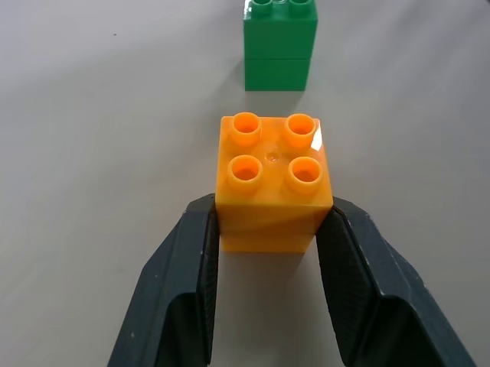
Which of the green studded brick at (279, 46) or the small orange studded plastic brick at (273, 180) sits with a smaller gap to the image's lower border?
Answer:
The small orange studded plastic brick
If y grows downward from the top of the photo, does the small orange studded plastic brick at (273, 180) have a smaller y than the green studded brick at (279, 46)?
Answer:
No
If a robot cleared objects in order of distance from the camera, farthest first, would the green studded brick at (279, 46) be cleared before the small orange studded plastic brick at (273, 180)?
Answer:
Yes
